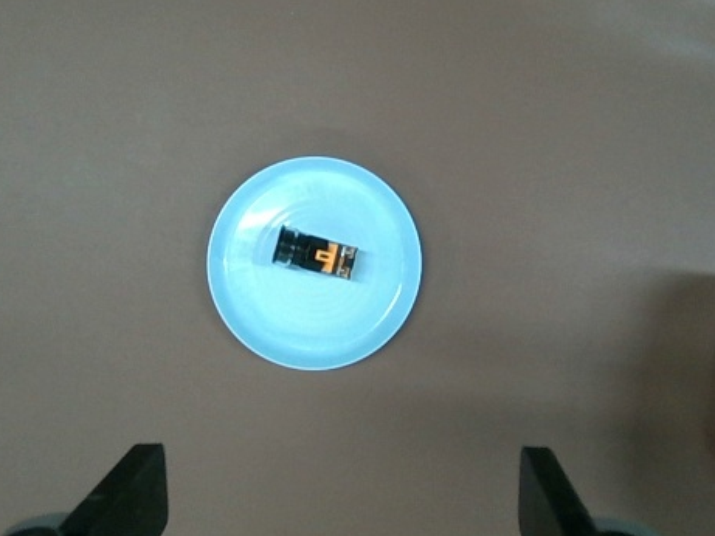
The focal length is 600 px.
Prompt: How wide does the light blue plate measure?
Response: 18.6 cm

